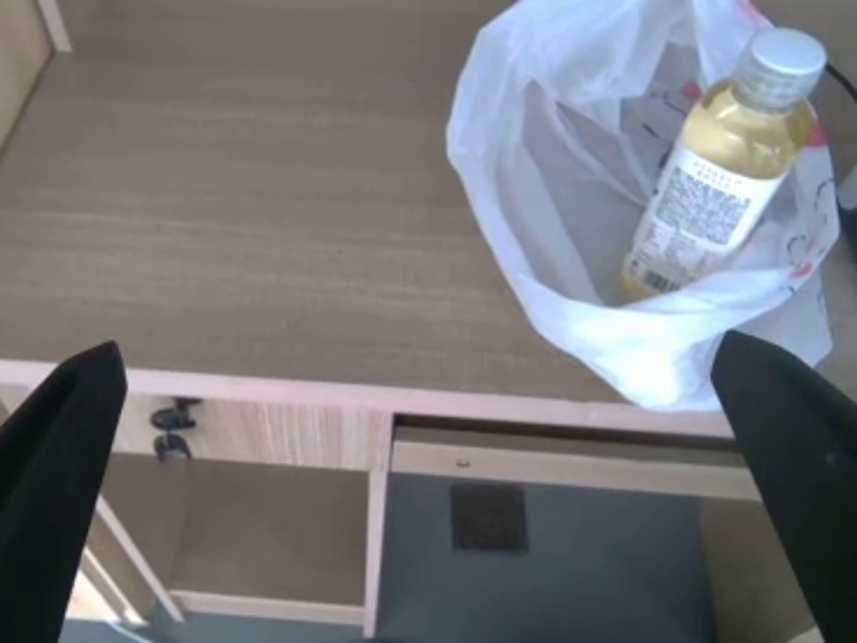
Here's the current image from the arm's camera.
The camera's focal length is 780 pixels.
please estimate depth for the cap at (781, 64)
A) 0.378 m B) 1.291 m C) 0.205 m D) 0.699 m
A) 0.378 m
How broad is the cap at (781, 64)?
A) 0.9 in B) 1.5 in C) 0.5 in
B) 1.5 in
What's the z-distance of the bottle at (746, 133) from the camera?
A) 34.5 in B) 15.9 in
B) 15.9 in
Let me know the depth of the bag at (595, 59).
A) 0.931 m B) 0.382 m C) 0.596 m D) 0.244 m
C) 0.596 m
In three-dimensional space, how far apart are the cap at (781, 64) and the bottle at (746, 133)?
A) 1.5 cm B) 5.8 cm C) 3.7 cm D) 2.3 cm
C) 3.7 cm
